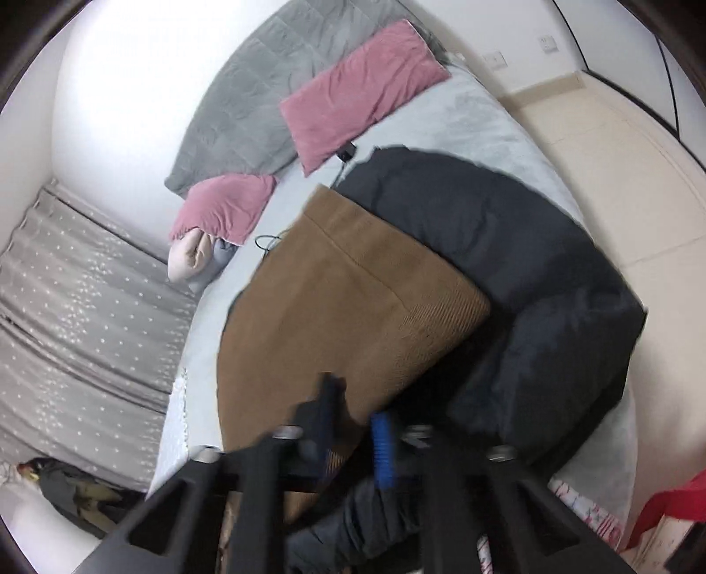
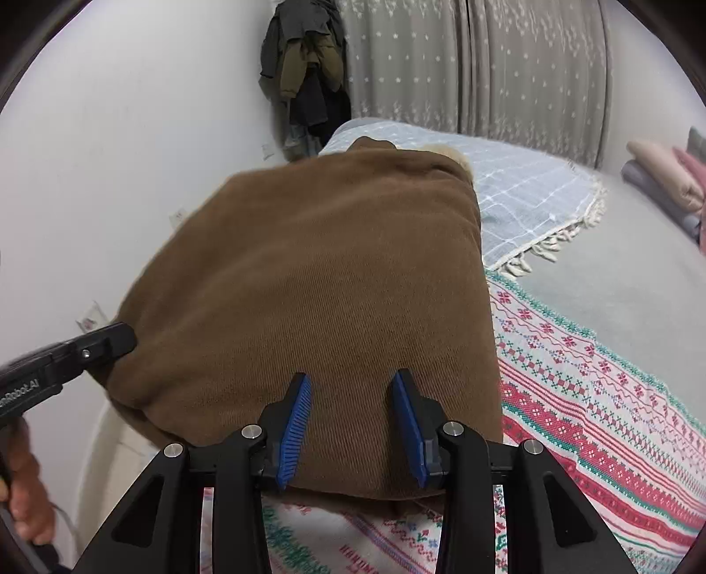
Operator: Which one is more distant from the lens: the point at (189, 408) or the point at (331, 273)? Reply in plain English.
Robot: Of the point at (189, 408) and the point at (331, 273), the one sitting further away is the point at (331, 273).
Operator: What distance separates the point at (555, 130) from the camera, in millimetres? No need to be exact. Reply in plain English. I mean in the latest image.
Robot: The camera depth at the point at (555, 130) is 1316mm.
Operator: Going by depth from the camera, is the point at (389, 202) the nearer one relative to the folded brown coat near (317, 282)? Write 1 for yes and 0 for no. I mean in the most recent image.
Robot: 0
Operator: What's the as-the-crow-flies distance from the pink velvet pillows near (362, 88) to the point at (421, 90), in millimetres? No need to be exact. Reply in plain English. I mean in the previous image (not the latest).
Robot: Measured in 3D, the distance from the pink velvet pillows near (362, 88) to the point at (421, 90) is 202mm.
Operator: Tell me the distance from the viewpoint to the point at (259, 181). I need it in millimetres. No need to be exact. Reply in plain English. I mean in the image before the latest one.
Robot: The distance between the camera and the point at (259, 181) comes out to 1232mm.
